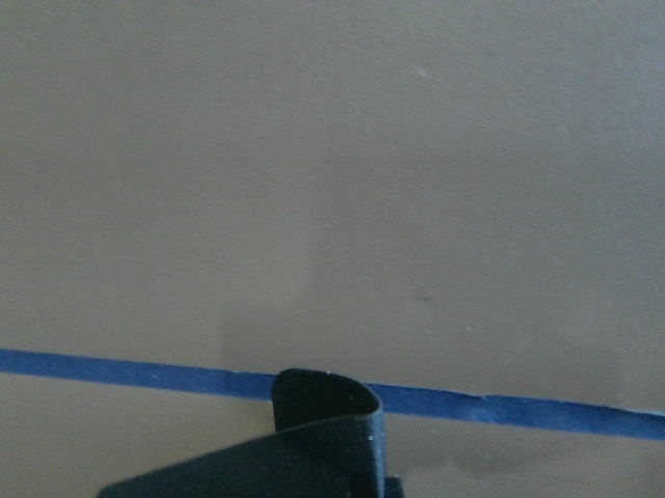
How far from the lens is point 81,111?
0.182m

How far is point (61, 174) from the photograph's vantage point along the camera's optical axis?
0.186 m

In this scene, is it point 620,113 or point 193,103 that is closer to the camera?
point 620,113

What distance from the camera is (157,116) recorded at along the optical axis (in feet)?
0.577

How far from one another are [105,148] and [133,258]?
43 millimetres

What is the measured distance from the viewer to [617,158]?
0.481 ft

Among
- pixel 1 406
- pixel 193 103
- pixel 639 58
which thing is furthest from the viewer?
pixel 1 406

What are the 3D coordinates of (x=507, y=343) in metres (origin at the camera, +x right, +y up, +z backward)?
(0.057, -0.032, -0.158)

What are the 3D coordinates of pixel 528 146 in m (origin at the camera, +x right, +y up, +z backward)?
(0.061, 0.032, -0.152)

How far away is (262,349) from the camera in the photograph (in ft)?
0.577

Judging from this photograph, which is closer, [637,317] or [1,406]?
[637,317]

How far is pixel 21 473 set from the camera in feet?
0.667

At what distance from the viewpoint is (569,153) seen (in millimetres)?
149

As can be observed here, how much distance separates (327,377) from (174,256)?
2.97 inches

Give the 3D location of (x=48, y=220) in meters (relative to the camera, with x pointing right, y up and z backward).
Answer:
(-0.113, 0.011, -0.190)

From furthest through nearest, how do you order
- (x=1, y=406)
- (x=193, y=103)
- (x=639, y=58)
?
(x=1, y=406) > (x=193, y=103) > (x=639, y=58)

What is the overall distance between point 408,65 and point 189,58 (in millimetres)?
78

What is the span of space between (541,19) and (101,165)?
0.529ft

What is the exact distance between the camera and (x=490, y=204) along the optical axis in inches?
6.12

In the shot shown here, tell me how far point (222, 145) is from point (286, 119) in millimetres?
25

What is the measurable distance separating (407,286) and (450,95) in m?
0.064

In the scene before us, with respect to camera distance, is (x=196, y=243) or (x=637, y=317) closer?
(x=637, y=317)

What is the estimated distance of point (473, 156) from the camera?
15.5 cm
